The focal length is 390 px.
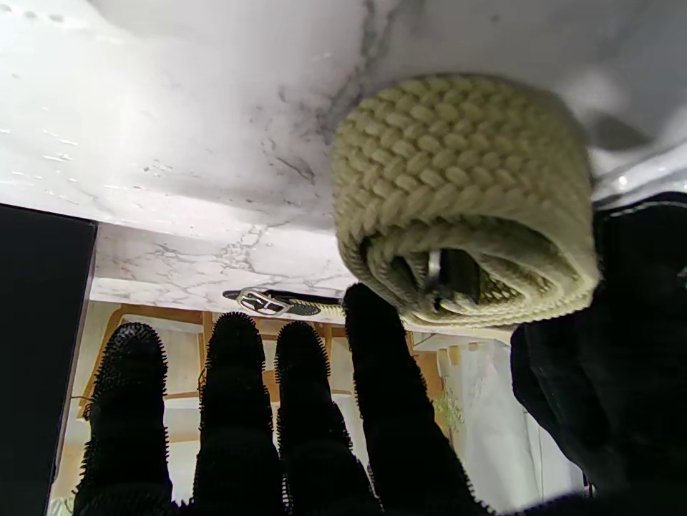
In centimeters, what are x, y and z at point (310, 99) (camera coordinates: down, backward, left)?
(-3.8, -9.5, 0.8)

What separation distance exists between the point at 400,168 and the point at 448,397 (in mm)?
1156

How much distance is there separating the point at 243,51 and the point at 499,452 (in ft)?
4.457

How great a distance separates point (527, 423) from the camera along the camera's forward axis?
4.103ft

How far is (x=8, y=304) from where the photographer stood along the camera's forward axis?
0.154m

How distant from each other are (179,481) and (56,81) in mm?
605

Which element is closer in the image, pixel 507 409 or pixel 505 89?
pixel 505 89

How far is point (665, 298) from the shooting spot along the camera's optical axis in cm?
13.9

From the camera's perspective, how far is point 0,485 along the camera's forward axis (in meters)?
0.143

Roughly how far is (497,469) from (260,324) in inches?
36.00

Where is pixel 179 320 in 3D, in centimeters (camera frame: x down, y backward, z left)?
(10.0, -60.9, 26.2)

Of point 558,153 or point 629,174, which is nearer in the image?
point 558,153

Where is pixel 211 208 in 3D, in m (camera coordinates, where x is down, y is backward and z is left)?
(-0.020, -0.162, 0.056)

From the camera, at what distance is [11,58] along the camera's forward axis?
0.265ft

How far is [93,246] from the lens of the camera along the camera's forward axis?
0.179 m

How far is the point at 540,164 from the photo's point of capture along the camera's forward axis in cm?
8.3

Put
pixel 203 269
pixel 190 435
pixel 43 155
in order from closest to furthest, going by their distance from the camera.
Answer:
pixel 43 155 < pixel 203 269 < pixel 190 435

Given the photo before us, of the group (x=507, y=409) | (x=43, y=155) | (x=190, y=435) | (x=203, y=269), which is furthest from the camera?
(x=507, y=409)

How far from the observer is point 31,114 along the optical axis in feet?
0.328

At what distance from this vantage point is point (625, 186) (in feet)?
0.444

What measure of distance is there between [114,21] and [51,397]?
15.6 cm

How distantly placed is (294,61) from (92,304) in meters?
0.579

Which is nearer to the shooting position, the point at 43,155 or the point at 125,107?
the point at 125,107
